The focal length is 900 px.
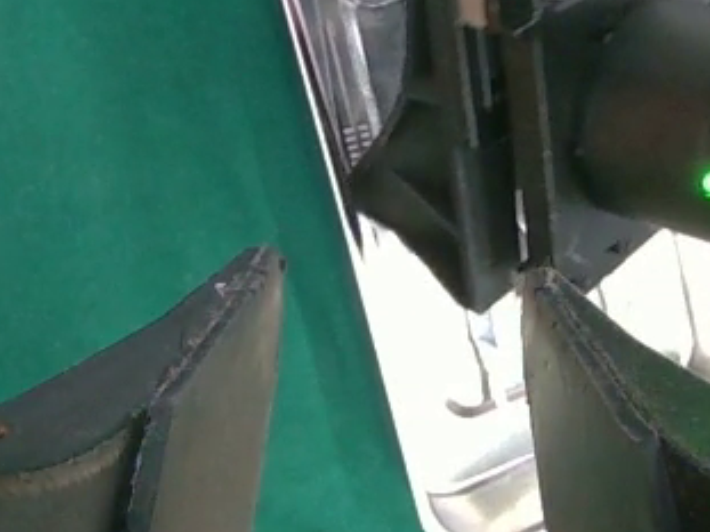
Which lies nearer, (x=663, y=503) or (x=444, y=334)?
(x=663, y=503)

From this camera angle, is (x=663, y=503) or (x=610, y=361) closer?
(x=663, y=503)

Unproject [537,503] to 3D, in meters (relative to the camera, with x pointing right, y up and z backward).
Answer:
(0.069, -0.088, -0.340)

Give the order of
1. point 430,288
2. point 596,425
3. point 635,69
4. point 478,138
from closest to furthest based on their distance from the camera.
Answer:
point 596,425 → point 635,69 → point 478,138 → point 430,288

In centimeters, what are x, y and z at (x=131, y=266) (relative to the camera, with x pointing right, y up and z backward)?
(-7.4, 0.1, -30.3)

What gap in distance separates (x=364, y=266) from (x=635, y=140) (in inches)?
5.75

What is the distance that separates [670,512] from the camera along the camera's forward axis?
2.64 inches

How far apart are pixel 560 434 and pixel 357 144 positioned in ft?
0.73

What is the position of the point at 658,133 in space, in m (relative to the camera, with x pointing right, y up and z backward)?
(0.066, 0.029, -0.190)

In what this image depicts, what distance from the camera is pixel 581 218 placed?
0.725 ft

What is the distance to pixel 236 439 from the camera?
0.12 metres

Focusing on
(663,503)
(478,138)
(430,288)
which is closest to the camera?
(663,503)

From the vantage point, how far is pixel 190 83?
0.30 meters

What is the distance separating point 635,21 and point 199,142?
15.8cm

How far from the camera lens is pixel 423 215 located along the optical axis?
0.879 feet

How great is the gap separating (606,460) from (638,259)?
29.0 cm

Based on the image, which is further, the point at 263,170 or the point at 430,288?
the point at 430,288

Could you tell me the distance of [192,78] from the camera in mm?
302

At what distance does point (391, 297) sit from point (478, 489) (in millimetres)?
83

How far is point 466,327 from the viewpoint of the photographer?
0.35 metres

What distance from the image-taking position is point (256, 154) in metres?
0.31

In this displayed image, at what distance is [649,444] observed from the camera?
76mm

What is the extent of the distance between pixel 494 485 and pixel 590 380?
268 millimetres
